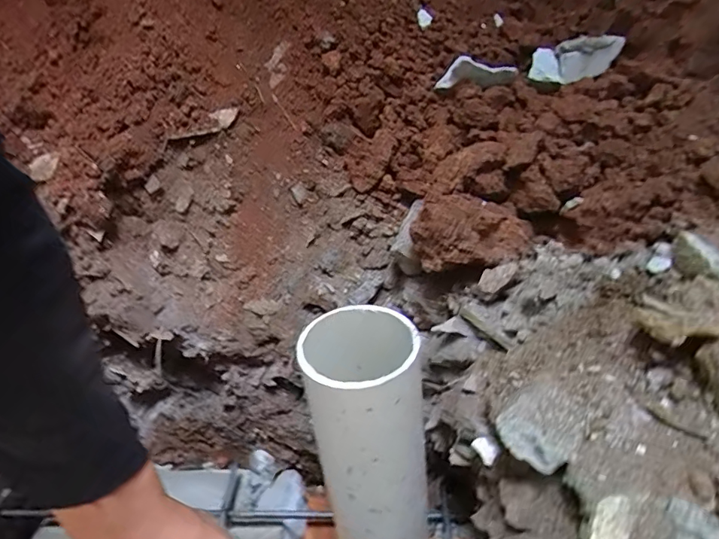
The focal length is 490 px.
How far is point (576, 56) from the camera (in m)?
0.671
